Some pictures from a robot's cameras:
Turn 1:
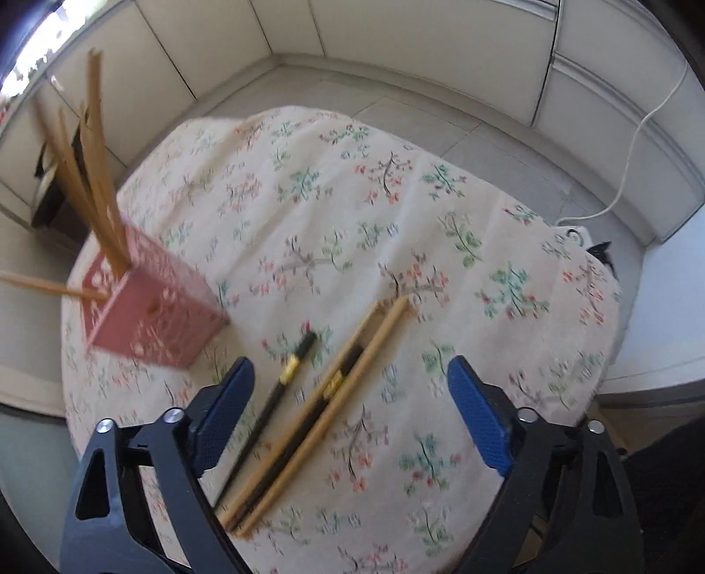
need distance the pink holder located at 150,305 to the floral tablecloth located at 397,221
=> 186 millimetres
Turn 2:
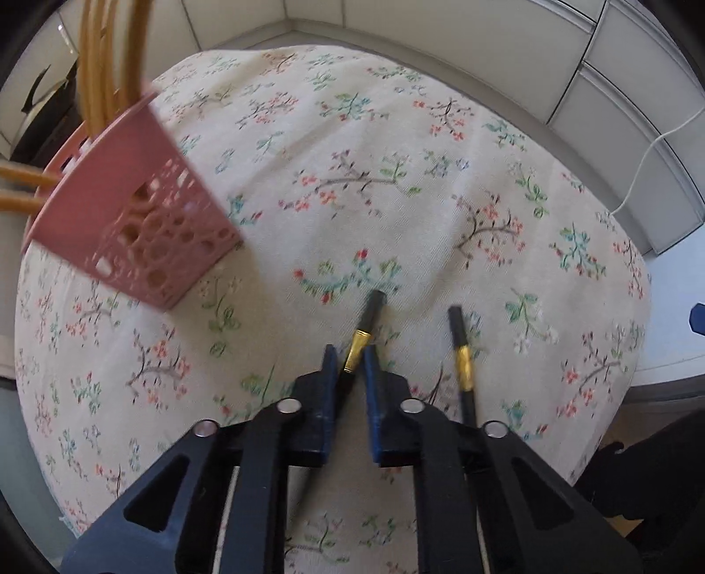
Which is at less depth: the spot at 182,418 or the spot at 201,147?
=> the spot at 182,418
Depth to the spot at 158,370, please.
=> 123 millimetres
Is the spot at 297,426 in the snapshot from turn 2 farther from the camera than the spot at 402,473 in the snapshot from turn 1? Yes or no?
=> no
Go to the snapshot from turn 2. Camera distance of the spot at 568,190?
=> 153 millimetres
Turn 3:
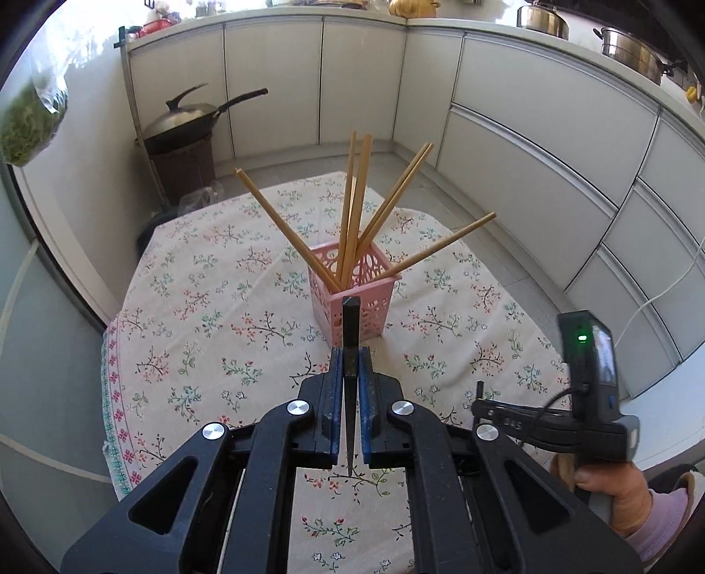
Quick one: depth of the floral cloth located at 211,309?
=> 335 millimetres
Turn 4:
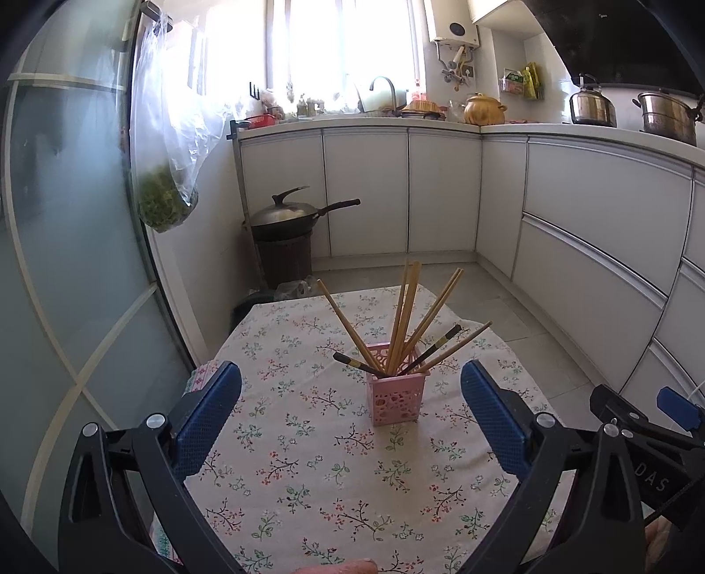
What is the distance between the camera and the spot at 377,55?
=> 1373 millimetres
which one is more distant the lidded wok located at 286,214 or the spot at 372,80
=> the spot at 372,80
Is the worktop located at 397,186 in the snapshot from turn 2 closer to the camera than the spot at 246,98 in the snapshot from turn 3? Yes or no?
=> yes
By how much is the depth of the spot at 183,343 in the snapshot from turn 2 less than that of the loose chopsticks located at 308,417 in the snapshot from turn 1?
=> 36 millimetres
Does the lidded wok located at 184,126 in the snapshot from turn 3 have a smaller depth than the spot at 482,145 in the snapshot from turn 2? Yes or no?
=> no
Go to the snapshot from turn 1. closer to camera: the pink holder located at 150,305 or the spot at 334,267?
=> the pink holder located at 150,305
